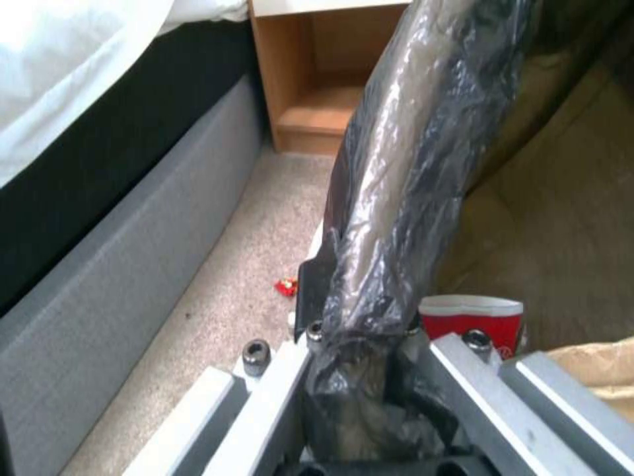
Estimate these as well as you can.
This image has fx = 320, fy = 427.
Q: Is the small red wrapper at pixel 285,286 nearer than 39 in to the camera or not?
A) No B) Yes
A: B
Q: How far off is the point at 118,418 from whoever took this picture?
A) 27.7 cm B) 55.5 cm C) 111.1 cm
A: B
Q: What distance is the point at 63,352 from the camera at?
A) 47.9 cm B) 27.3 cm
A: A
